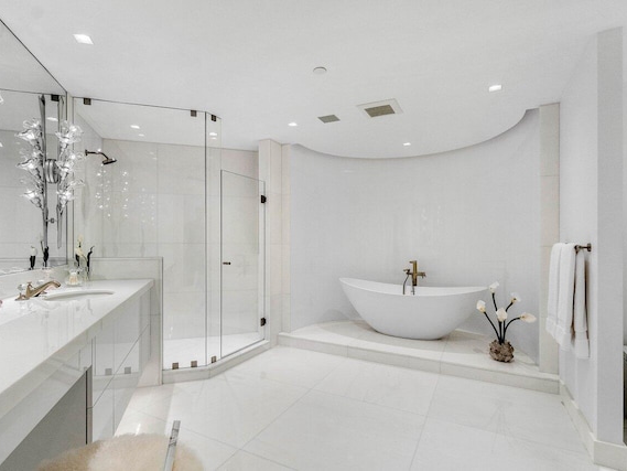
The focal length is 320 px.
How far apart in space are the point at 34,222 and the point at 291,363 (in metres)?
2.45

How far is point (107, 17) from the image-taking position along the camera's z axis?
173 cm

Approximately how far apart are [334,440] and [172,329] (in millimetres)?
2085

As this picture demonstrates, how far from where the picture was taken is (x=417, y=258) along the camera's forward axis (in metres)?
4.42

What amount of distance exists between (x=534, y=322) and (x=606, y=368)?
1393 mm

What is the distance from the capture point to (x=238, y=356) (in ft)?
10.8

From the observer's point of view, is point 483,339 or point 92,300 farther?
point 483,339

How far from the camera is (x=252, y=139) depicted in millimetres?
3769

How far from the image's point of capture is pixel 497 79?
2.32 metres

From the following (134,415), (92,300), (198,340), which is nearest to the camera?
(92,300)

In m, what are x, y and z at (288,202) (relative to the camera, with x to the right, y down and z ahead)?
(-0.31, -0.41, 3.92)

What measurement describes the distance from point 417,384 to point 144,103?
3.44 meters

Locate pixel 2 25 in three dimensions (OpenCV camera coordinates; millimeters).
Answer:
(-1734, -1168, 1786)

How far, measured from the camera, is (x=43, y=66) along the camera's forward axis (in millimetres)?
2185

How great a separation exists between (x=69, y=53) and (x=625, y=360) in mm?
4237

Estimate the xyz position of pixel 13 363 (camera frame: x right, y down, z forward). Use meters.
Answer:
(-0.81, 0.34, 0.86)

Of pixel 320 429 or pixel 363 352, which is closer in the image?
pixel 320 429

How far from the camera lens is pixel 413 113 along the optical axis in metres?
2.89

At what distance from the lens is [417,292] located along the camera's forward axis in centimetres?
422

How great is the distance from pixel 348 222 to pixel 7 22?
12.4ft

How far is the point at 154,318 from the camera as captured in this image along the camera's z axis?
9.22 feet

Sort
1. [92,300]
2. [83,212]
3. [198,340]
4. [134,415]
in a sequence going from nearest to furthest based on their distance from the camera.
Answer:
[92,300]
[134,415]
[83,212]
[198,340]

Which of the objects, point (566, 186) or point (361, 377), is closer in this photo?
point (566, 186)
